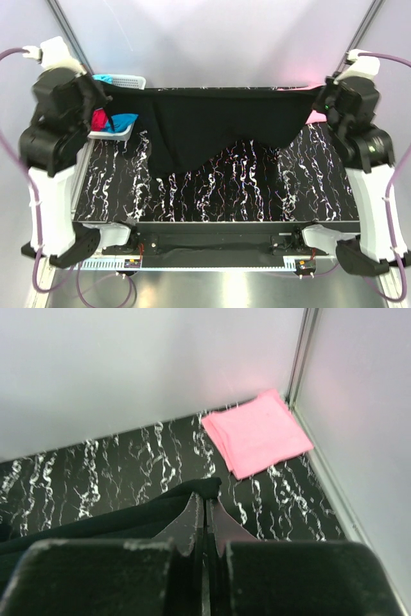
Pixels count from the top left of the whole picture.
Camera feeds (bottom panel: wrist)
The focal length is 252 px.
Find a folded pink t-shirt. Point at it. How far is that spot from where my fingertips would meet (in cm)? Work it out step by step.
Where the fingertips would meet: pixel (205, 497), depth ≈ 14.9 cm
Folded pink t-shirt: pixel (257, 432), depth ≈ 69.6 cm
Ahead = object depth - fingertip depth = 69.6 - 14.9 = 54.7 cm
Right of the fingertips ≈ 13.8 cm
Down from the fingertips ≈ -11.0 cm
Straight-line distance = √(ahead² + right² + down²) = √(54.7² + 13.8² + (-11.0)²) = 57.5 cm
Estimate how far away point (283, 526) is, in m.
0.58
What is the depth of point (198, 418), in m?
0.77
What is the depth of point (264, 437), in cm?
68.6
